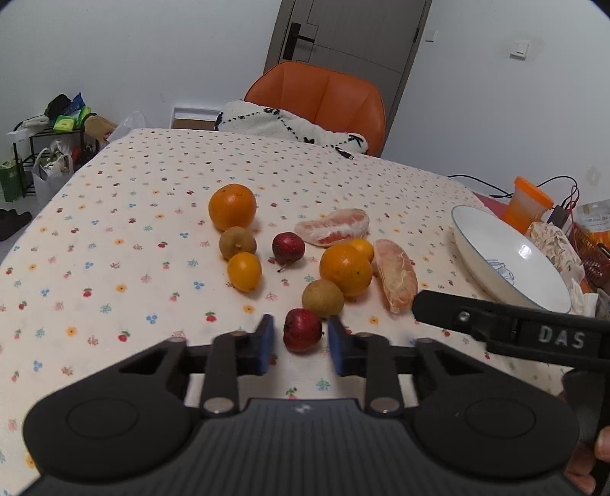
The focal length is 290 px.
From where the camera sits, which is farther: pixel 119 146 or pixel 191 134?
pixel 191 134

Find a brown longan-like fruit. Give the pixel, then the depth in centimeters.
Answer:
(323, 298), 17.5 centimeters

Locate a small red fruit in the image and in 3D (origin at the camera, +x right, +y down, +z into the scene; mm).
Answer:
(302,330), at (-1, 42, 153)

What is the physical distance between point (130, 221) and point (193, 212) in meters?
0.06

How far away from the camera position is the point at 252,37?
1204 mm

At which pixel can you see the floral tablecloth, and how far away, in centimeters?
[114, 228], 20.1 centimeters

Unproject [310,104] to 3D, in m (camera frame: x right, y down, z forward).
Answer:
(0.024, -0.508, 0.864)

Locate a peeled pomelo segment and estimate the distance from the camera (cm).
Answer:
[396,280], 20.3 cm

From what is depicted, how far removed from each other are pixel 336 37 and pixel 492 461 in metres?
1.78

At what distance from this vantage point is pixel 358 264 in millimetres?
194

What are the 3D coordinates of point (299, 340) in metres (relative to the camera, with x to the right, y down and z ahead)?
(-0.002, 0.047, 0.153)

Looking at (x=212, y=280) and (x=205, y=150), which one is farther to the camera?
(x=205, y=150)

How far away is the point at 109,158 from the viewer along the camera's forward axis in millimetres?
291

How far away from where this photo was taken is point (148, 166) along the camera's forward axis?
29.6 centimetres

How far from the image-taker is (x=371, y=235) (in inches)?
11.29

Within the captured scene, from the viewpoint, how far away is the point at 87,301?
143mm

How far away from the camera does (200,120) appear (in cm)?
136.6

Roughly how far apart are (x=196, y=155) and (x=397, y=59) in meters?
1.66

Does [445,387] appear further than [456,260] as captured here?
No

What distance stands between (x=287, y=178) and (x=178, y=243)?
0.596 ft

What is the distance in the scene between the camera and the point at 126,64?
1.10 metres
